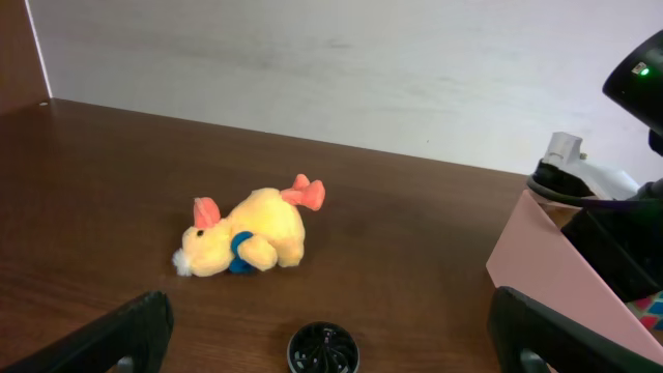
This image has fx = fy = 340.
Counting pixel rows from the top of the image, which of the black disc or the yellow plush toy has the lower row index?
The yellow plush toy.
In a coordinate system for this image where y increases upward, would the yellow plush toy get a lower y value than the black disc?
No.
